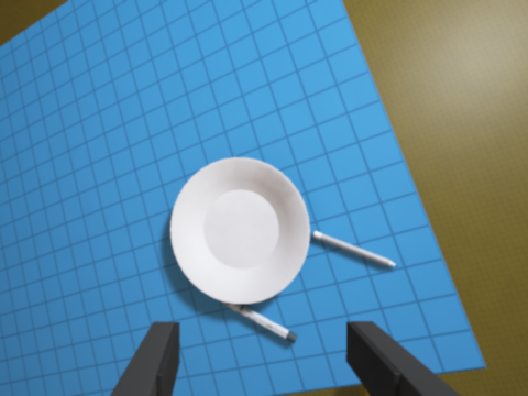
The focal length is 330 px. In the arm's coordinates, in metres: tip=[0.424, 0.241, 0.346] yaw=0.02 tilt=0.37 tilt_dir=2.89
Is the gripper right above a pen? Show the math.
Pen: at (353, 249)
Going straight down, the gripper lands at: (315, 260)
Gap right in the image ≈ 0.042 m
Gap up in the image ≈ 0.015 m
Image right, in the arm's axes = (cos(yaw), sin(yaw)) = (cos(0.02), sin(0.02)) = (1.000, 0.020)
Image up, in the arm's axes = (-sin(yaw), cos(yaw)) = (-0.020, 1.000)
Move = gap right × image right + gap up × image up = 0.042 × (1.000, 0.020) + 0.015 × (-0.020, 1.000) = (0.042, 0.016) m
Goal = tip + move = (0.424, 0.241) + (0.042, 0.016) = (0.466, 0.257) m
Distance to move = √(0.042² + 0.016²) = 0.045 m
Lined up (within 0.02 m)? 0.045 ≥ 0.02, so no
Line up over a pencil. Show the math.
Pencil: at (263, 321)
Going straight down, the gripper lands at: (315, 260)
Gap right in the image ≈ -0.063 m
Gap up in the image ≈ -0.076 m
Image right, in the arm's axes = (cos(yaw), sin(yaw)) = (cos(0.02), sin(0.02)) = (1.000, 0.020)
Image up, in the arm's axes = (-sin(yaw), cos(yaw)) = (-0.020, 1.000)
Move = gap right × image right + gap up × image up = -0.063 × (1.000, 0.020) + (-0.076) × (-0.020, 1.000) = (-0.061, -0.077) m
Goal = tip + move = (0.424, 0.241) + (-0.061, -0.077) = (0.363, 0.164) m
Distance to move = √((-0.061)² + (-0.077)²) = 0.098 m
Lined up to begin with (within 0.02 m)? 0.098 ≥ 0.02, so no
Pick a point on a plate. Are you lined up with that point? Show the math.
Plate: at (240, 230)
Going straight down, the gripper lands at: (315, 260)
Gap right in the image ≈ -0.092 m
Gap up in the image ≈ 0.035 m
Image right, in the arm's axes = (cos(yaw), sin(yaw)) = (cos(0.02), sin(0.02)) = (1.000, 0.020)
Image up, in the arm's axes = (-sin(yaw), cos(yaw)) = (-0.020, 1.000)
Move = gap right × image right + gap up × image up = -0.092 × (1.000, 0.020) + 0.035 × (-0.020, 1.000) = (-0.093, 0.033) m
Goal = tip + move = (0.424, 0.241) + (-0.093, 0.033) = (0.331, 0.274) m
Distance to move = √((-0.093)² + 0.033²) = 0.099 m
Lined up (within 0.02 m)? 0.099 ≥ 0.02, so no
